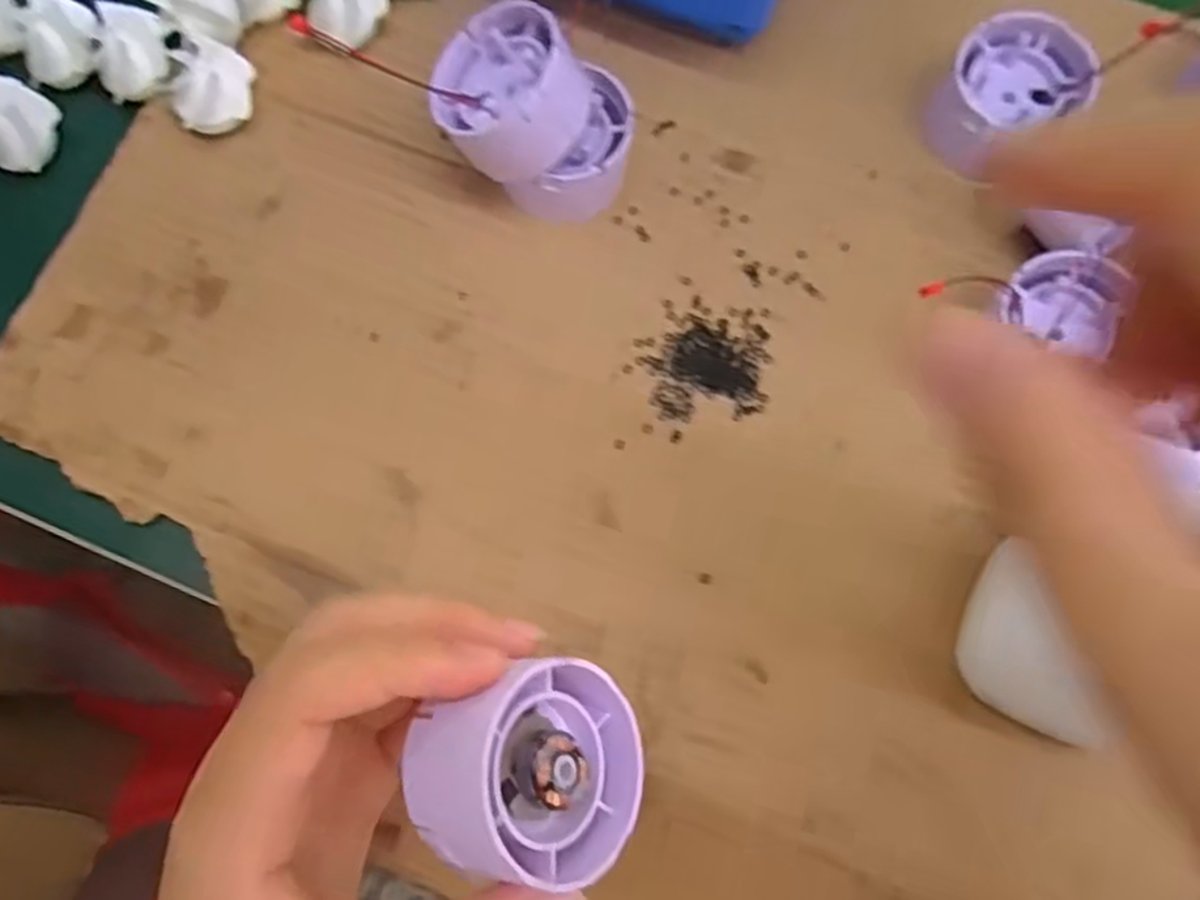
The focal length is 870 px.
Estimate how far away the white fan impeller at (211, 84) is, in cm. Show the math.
Endpoints: (208, 36), (208, 136)
Real span ≈ 3.7 cm
Apparent span = 136 - 36 = 100 px
Depth = focal length * real span / apparent span = 870 * 3.7 / 100 = 32.2 cm
